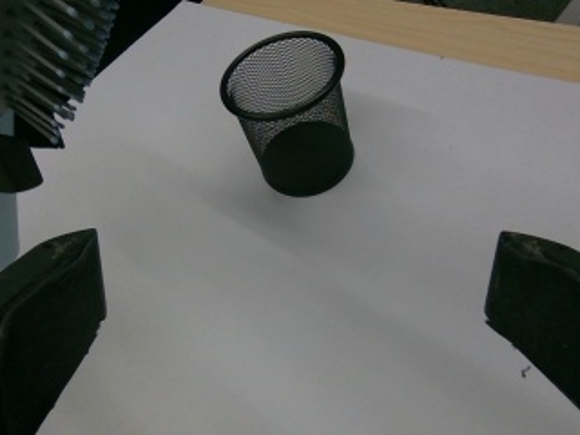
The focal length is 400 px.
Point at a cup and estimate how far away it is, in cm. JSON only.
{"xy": [280, 87], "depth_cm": 32.4}
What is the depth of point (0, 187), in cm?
14.7
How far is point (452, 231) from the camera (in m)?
0.279
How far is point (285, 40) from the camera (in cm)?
29.9
